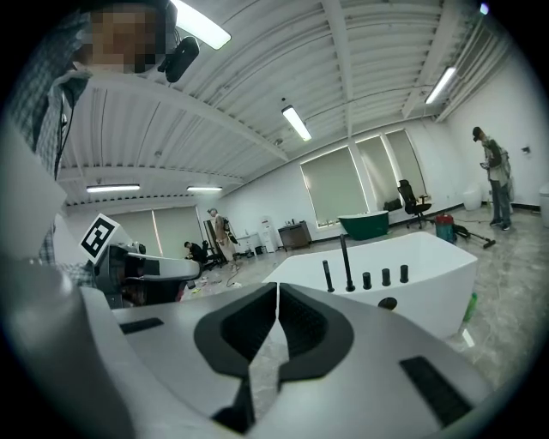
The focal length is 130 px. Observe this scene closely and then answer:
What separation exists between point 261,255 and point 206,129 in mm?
4121

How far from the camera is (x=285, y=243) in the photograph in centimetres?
424.9

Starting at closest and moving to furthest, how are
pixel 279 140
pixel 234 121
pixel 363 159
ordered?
pixel 234 121 < pixel 279 140 < pixel 363 159

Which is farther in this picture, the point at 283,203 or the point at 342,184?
the point at 283,203

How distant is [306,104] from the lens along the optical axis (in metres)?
2.031

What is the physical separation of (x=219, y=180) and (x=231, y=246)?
7.567 ft

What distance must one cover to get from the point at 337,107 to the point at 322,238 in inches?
147.75

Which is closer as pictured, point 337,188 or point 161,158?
point 161,158

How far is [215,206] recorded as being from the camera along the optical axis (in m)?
6.026

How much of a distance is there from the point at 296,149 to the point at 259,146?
1.361 metres

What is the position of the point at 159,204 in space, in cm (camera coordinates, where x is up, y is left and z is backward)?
(56.0, 448.1, -401.9)

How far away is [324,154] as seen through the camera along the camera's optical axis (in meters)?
3.914

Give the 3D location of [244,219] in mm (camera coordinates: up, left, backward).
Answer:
(-45, 1391, -5603)

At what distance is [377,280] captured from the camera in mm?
633

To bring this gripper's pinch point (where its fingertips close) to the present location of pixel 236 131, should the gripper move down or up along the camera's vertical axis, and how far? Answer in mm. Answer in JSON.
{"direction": "up", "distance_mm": 1727}

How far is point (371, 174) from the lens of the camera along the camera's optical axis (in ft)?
10.705

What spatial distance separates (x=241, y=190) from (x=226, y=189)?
739mm

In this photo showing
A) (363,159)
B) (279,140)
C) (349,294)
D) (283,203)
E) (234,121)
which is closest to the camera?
(349,294)

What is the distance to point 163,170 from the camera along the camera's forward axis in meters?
2.540

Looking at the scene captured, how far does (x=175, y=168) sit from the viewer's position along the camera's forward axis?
2.787m

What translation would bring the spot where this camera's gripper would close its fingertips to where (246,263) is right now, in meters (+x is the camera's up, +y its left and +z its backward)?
(-1.436, 0.955, -4.007)

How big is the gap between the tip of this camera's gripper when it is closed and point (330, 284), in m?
0.783

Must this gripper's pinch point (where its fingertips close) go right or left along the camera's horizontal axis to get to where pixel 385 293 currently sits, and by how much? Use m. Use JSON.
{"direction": "right", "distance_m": 0.629}

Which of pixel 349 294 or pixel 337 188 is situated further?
pixel 337 188

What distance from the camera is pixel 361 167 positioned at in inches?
133.02

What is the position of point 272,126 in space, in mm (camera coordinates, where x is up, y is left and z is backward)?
(2070, 72, -2532)

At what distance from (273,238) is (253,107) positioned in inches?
160.04
